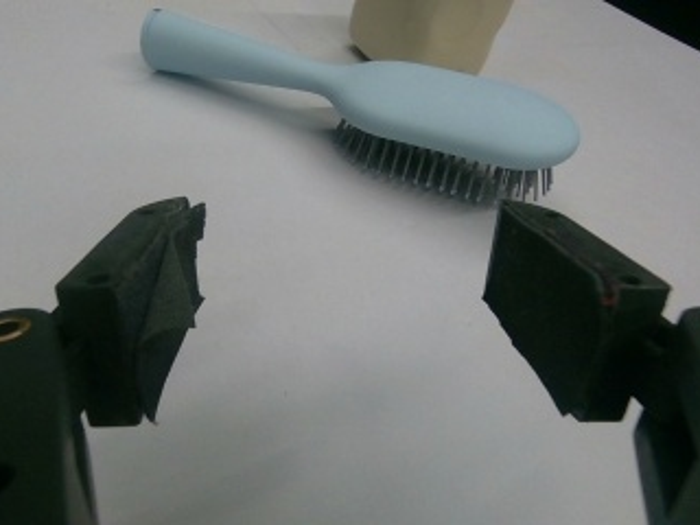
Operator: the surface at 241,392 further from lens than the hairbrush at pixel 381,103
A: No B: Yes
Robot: A
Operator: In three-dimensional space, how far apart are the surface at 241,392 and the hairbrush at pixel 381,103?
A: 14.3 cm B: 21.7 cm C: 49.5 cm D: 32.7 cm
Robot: A
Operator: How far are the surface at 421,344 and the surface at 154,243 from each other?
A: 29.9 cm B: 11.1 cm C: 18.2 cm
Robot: B
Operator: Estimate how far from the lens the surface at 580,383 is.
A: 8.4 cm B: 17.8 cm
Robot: A
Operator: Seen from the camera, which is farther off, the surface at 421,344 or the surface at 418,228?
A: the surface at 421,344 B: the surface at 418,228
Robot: B
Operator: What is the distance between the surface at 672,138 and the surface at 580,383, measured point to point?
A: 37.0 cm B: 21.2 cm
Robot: A
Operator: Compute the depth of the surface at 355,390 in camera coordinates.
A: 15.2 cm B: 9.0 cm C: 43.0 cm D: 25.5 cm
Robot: A
